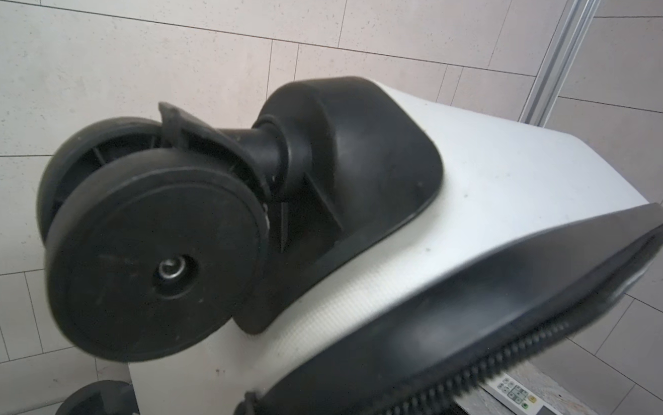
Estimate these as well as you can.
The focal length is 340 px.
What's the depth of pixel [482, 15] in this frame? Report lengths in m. 0.602m
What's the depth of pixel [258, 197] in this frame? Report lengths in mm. 100mm
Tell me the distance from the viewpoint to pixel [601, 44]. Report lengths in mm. 678mm
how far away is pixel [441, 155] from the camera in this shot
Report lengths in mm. 108mm
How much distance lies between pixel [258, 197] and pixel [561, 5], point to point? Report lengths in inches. 31.2in
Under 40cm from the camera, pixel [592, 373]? Nope
